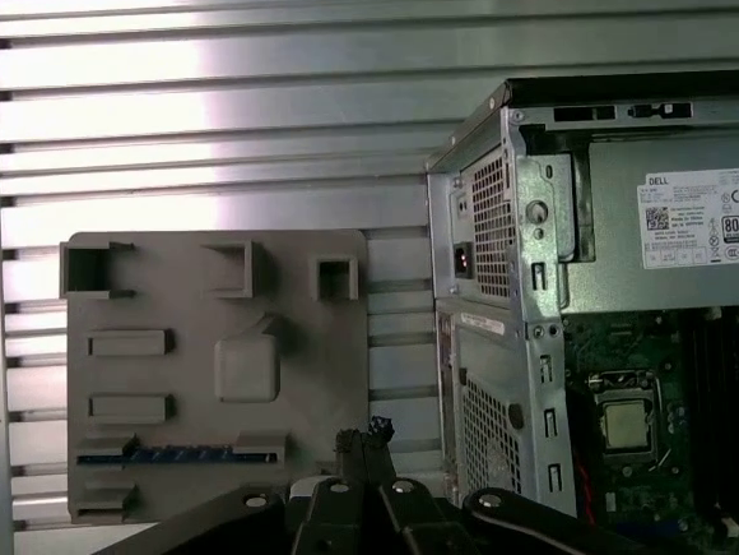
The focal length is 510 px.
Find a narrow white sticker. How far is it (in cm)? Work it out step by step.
Location: (689, 209)
Edges: (687, 171), (692, 265)
Apparent span = sqrt((692 - 687)^2 + (265 - 171)^2) = 94 px
Physical span ≈ 4.2 cm
Depth = focal length * physical span / apparent span = 510 * 4.2 / 94 = 22.8 cm
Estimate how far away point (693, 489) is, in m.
0.358
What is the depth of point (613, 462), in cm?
35.7
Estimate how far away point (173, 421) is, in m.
0.363
